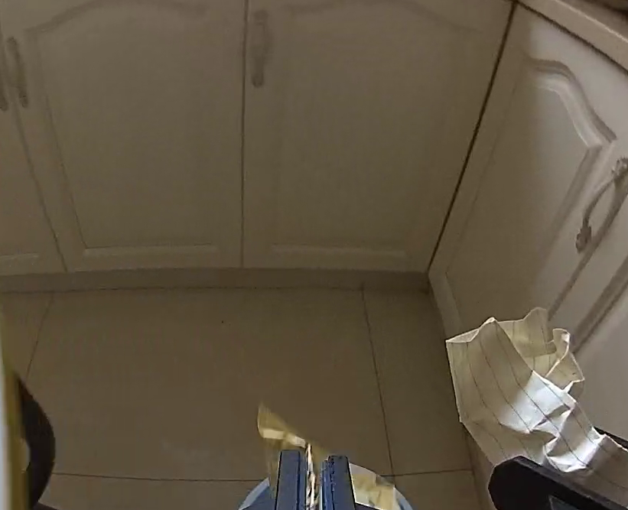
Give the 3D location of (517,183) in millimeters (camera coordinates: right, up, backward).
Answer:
(327, 126, -746)

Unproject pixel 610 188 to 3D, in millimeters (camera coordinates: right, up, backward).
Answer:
(353, 96, -511)

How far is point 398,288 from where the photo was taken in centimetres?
120.9

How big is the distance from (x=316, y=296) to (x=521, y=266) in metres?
0.557

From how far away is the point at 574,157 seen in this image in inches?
23.08

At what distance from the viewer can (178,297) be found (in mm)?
1140

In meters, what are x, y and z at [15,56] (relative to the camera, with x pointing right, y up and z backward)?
(-0.510, 0.378, -0.695)

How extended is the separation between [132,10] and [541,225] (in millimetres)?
711

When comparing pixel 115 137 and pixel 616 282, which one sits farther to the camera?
pixel 115 137

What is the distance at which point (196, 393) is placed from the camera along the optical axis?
37.78 inches

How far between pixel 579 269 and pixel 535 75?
12.27 inches

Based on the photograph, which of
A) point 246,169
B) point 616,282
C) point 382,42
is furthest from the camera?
point 246,169

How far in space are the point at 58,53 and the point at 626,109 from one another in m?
0.841

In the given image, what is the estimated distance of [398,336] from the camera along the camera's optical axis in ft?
3.676

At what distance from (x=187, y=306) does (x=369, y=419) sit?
0.494 m

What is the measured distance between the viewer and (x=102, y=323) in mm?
1063

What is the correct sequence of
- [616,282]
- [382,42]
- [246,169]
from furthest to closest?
[246,169], [382,42], [616,282]

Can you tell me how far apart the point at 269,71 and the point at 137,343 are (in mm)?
647

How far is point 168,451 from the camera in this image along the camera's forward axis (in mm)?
860

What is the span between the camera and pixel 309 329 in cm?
110.7

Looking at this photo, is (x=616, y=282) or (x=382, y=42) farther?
(x=382, y=42)

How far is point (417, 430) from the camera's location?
3.098 feet

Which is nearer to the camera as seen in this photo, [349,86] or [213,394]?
[349,86]
